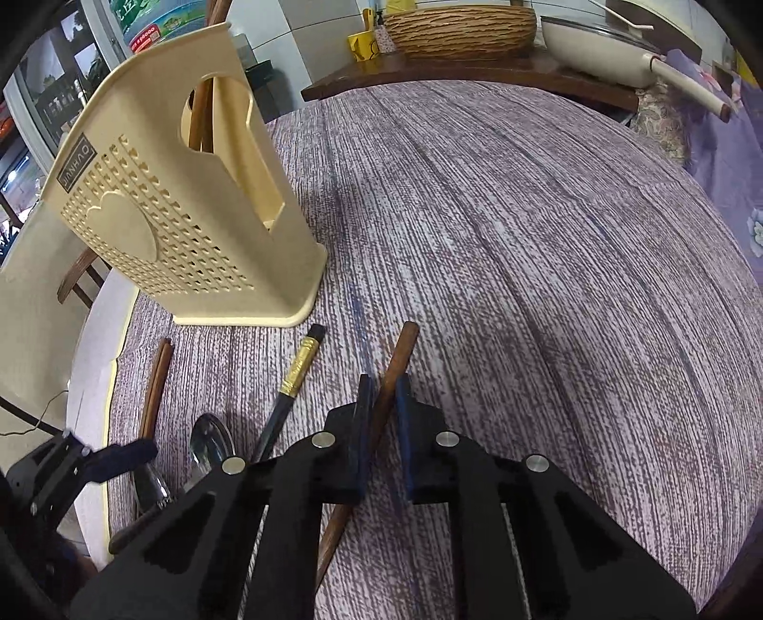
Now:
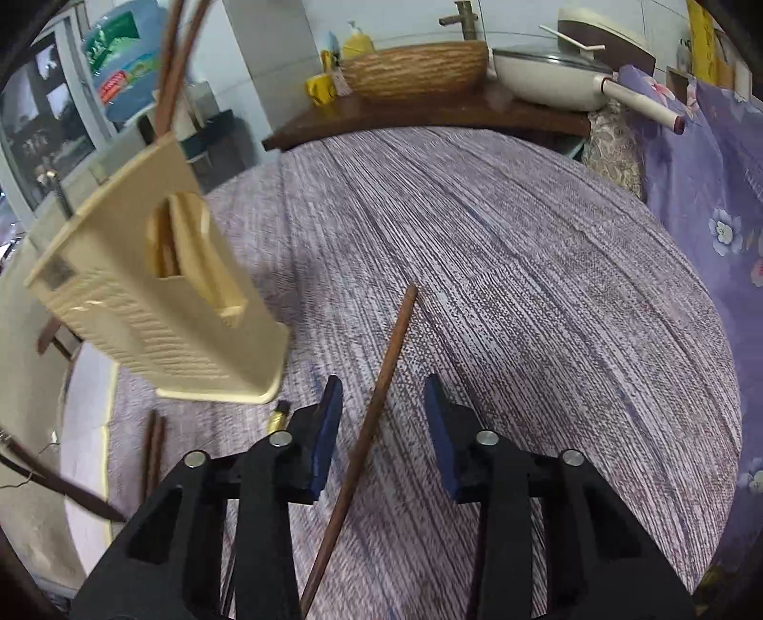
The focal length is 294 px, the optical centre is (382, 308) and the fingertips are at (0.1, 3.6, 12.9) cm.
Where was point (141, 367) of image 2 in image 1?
[158, 286]
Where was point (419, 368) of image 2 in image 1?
[475, 294]
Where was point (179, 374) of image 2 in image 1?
[198, 289]
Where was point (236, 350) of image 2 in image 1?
[267, 256]
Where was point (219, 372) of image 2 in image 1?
[244, 282]
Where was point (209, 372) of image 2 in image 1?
[233, 283]
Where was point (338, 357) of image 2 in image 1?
[383, 278]
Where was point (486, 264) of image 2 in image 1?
[543, 201]
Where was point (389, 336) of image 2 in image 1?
[441, 258]
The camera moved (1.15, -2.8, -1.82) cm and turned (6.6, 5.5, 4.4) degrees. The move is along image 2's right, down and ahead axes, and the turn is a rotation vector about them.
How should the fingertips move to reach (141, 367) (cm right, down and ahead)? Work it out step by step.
Match in image 1: (158, 286)
Lens distortion: too large to triangulate
Depth by eye ≈ 14.9 cm
Right of the camera ≈ -16.6 cm
Down from the camera ≈ 4.1 cm
Offset = (right, down, depth) - fingertips = (-16.6, 4.1, 14.9) - (0.1, 3.6, 12.9) = (-16.7, 0.5, 2.0) cm
Is that point where the fingertips would close? no
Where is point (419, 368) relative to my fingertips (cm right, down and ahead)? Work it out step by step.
Match in image 1: (475, 294)
Lens distortion: small
Without the rotation = (475, 294) rotated by (-6.6, -5.5, -4.4) degrees = (445, 322)
Disparity in y = 322 - 368 = -46 px
Pixels from centre = 322 - 308 = 14 px
Depth = (focal length · move down - pixels from centre · move ahead) / disparity = (294 · (-2.8) - 14 · (-1.82)) / (-46) = (-823.2 - (-25.48)) / (-46) = -797.72 / (-46) = 17.3 cm
Right of the camera = (x - centre x) · depth / focal length = (419 - 382) · 17.3 / 294 = 2.2 cm
Down from the camera = (y - centre y) · depth / focal length = (368 - 308) · 17.3 / 294 = 3.5 cm
Offset = (right, down, depth) - fingertips = (2.2, 3.5, 17.3) - (0.1, 3.6, 12.9) = (2.1, -0.1, 4.4) cm
Is that point where the fingertips would close? no
